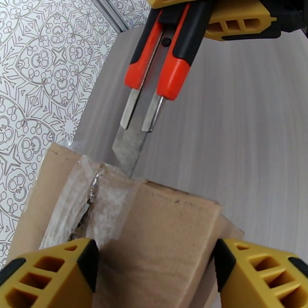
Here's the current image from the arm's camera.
(1) Need to align with the tape at column 106, row 203: what's my horizontal and vertical correction (cm)? Reply in plain English.
Solution: Adjust 2.6 cm left and 1.2 cm up.
(2) fingers to the box at column 161, row 237 how far
Report lengths in cm. Reply in plain English.
Solution: 1.2 cm in a straight line.
(3) How far from the camera would you say the tape at column 106, row 203 is (cm)? Reply in plain English.
Solution: About 10.3 cm from the camera.
(4) Lateral offset, tool tip to the knife at column 176, row 50 (cm)? Reply in plain English.
Solution: It comes to 0.9 cm right.
(5) Looking down the gripper's axis, how far ahead of the tips is the knife at column 176, row 50 (cm)? Reply in plain English.
Solution: Around 4.4 cm forward.
